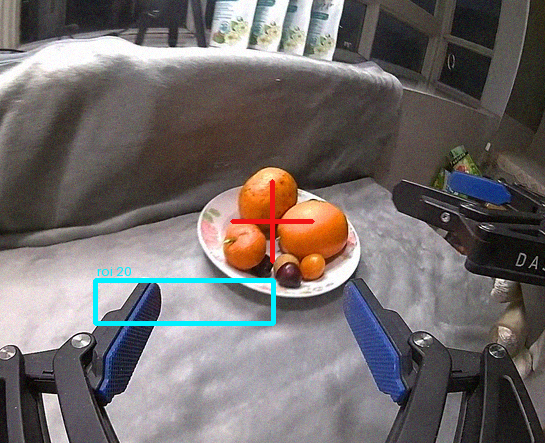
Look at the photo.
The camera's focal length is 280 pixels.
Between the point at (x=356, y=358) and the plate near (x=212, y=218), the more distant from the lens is the plate near (x=212, y=218).
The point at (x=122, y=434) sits 0.14 m from the camera.
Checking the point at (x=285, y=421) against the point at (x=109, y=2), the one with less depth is the point at (x=285, y=421).
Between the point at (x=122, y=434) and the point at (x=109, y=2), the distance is 1.13 m.
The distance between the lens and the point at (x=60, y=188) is 0.24 m.
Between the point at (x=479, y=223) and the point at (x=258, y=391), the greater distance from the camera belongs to the point at (x=258, y=391).
